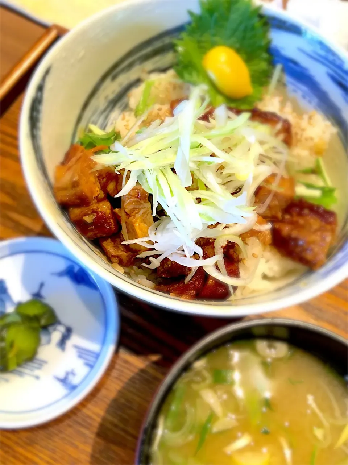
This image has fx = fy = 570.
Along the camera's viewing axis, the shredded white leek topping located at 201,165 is 9.4 in out.
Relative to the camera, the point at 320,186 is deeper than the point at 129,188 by 3.6 in.
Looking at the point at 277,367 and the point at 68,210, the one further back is the point at 277,367.
